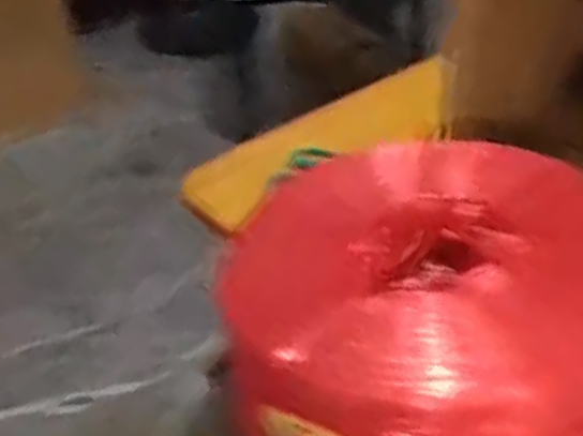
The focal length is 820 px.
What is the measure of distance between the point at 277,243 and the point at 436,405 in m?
0.20

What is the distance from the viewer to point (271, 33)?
2489 millimetres

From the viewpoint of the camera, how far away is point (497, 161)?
23.53 inches

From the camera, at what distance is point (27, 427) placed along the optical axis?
1.61 meters

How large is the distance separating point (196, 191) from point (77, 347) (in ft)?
3.18

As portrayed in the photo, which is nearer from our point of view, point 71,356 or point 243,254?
point 243,254

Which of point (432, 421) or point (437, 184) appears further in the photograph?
point (437, 184)

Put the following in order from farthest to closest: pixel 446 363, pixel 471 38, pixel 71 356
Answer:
pixel 71 356
pixel 471 38
pixel 446 363

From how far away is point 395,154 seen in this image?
25.47 inches

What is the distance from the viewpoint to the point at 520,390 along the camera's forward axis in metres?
0.51

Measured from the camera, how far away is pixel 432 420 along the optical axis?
50.2 centimetres

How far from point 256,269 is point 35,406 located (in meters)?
1.19

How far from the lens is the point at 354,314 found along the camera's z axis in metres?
0.52

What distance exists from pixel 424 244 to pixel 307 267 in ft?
0.32

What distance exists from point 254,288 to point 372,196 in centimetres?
12.0

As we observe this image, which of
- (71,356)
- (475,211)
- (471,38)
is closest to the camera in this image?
(475,211)

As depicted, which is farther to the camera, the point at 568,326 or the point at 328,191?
the point at 328,191

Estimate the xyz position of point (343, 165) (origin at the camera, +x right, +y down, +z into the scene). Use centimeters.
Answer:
(4.2, -4.2, 65.3)

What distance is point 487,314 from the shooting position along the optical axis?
508 millimetres

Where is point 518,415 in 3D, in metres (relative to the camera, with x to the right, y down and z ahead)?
(0.141, 0.123, 0.509)

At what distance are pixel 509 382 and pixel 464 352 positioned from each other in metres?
0.04

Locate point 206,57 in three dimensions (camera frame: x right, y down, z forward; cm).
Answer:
(-25.6, -48.3, 246.1)

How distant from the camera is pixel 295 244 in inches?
25.43
